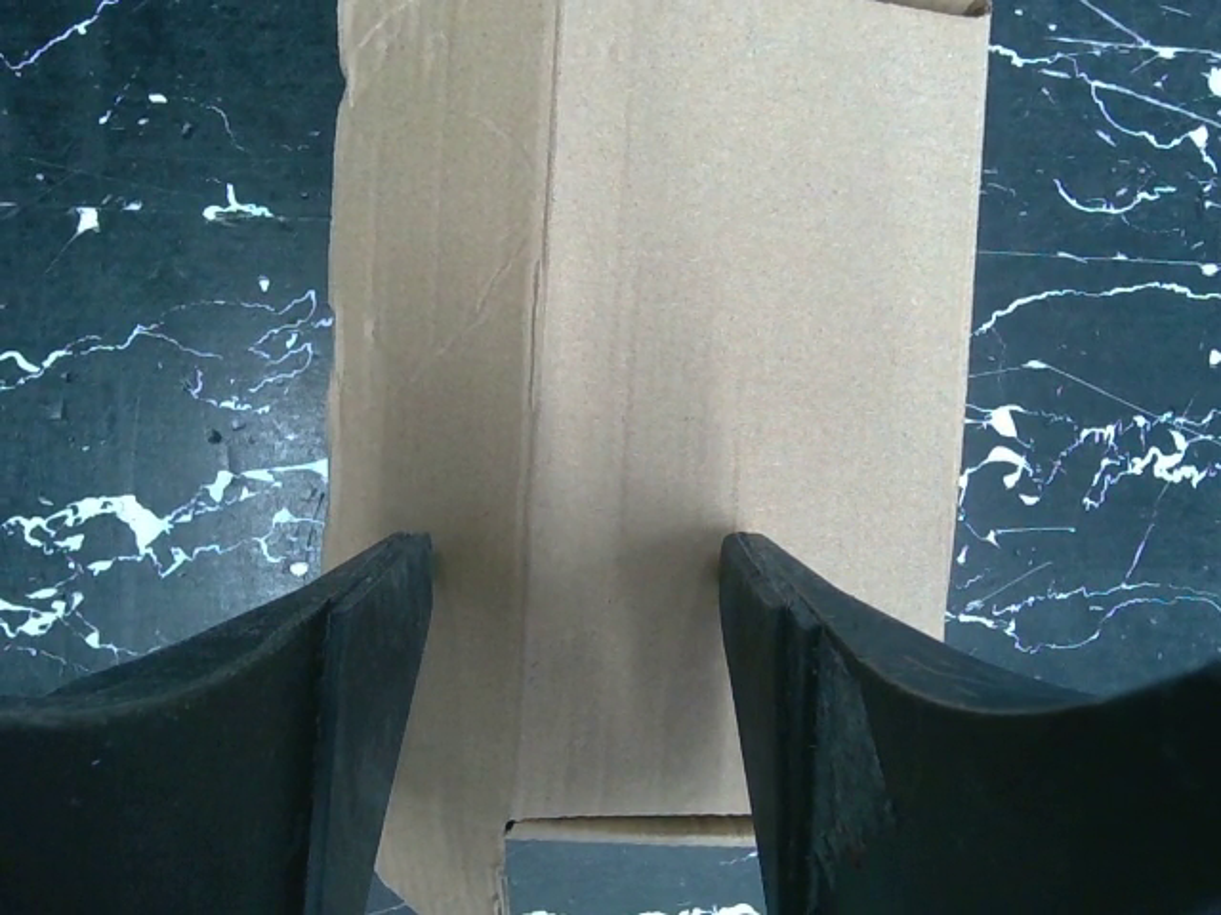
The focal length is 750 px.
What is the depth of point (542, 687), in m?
0.147
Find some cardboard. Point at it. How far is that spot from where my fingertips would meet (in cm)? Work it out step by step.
Where the fingertips would meet: pixel (571, 549), depth ≈ 14.9 cm
Cardboard: pixel (655, 243), depth ≈ 14.7 cm
Ahead = object depth − fingertip depth = 14.7 − 14.9 = -0.2 cm
Right of the fingertips ≈ 1.7 cm
Down from the fingertips ≈ -6.0 cm
Total distance = √(ahead² + right² + down²) = √((-0.2)² + 1.7² + (-6.0)²) = 6.2 cm
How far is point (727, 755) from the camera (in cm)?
15.2
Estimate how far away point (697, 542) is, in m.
0.151
